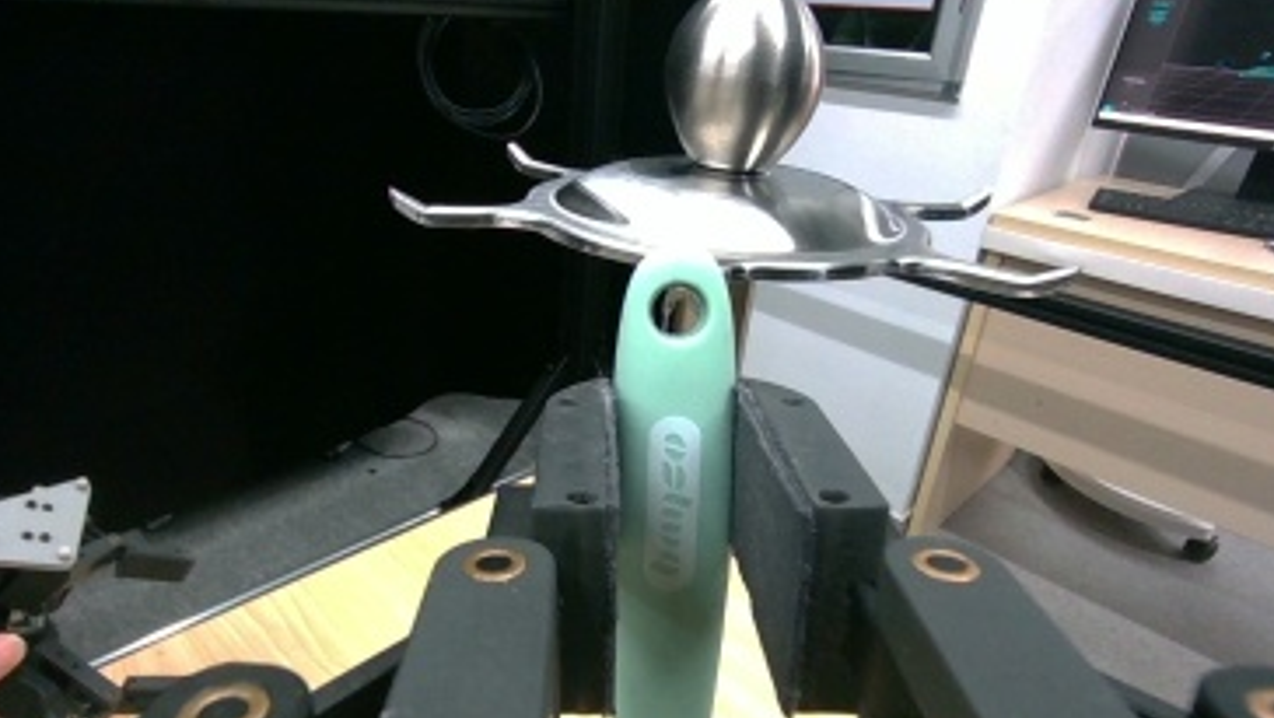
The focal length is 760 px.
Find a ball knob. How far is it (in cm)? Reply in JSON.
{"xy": [747, 68], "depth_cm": 14.2}
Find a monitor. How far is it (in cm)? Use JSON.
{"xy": [1251, 57], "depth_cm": 132.2}
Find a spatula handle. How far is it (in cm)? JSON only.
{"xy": [673, 502], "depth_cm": 10.4}
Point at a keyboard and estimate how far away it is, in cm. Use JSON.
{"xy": [1212, 215], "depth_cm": 130.9}
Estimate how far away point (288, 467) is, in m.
1.73
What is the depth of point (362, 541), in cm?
161.3
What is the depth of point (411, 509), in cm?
170.8
